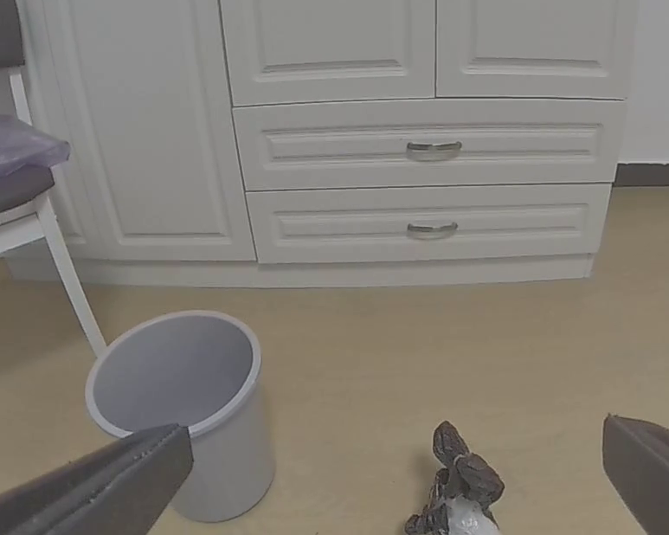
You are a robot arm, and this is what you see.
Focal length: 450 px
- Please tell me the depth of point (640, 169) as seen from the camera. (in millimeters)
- Close to 1350 mm.
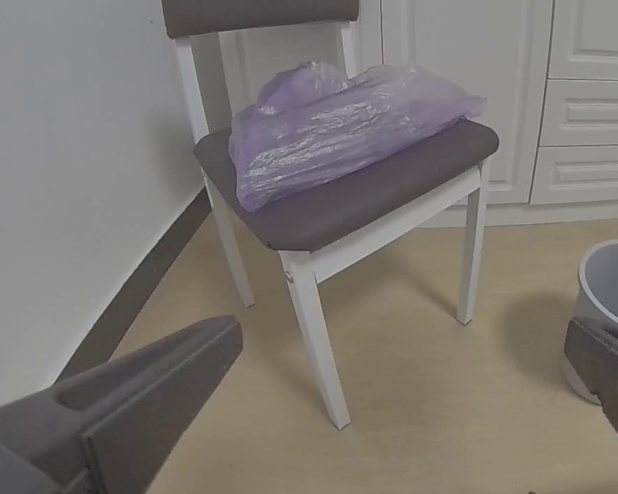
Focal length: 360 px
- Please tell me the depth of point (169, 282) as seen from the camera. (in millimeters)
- Close to 1001 mm.
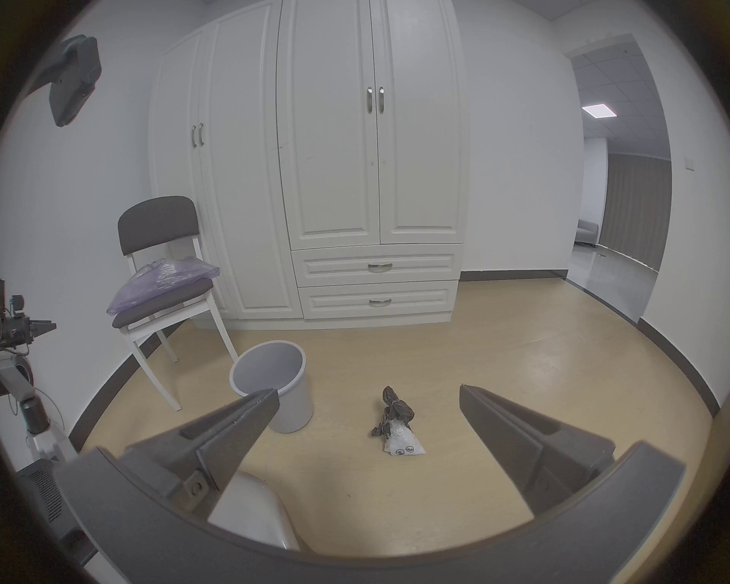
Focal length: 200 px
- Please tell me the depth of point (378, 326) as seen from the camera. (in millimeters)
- Close to 1046 mm.
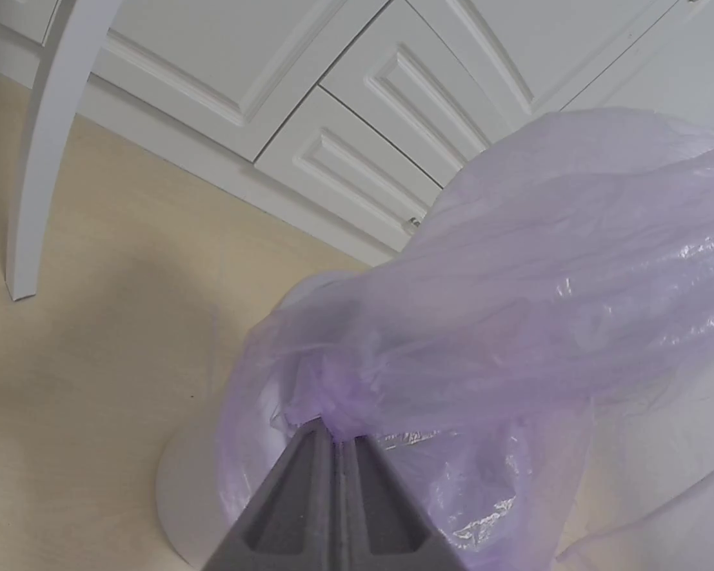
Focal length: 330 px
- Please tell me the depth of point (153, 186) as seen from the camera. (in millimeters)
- Close to 457 mm.
